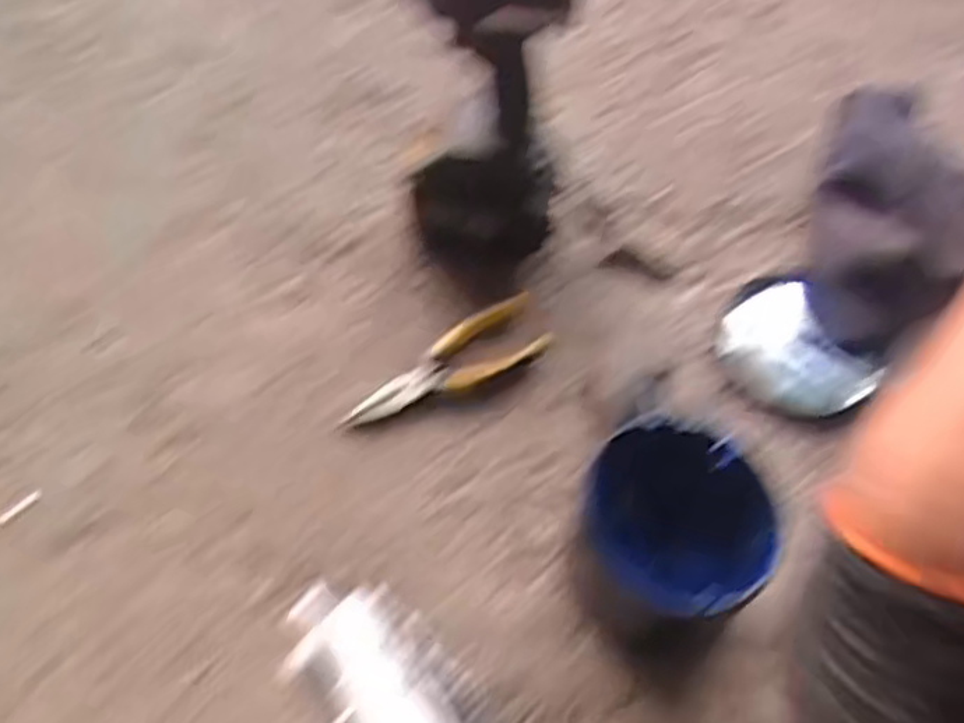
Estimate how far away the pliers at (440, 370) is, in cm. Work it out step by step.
Opposite edges: (355, 428), (547, 332)
Physical span parallel to the image plane ≈ 15.7 cm
Span in pixels = sqrt((547 - 355)^2 + (428 - 332)^2) = 215 px
Focal length ≈ 900 px
Depth = focal length * physical span / span in pixels = 900 * 15.7 / 215 = 65.7 cm
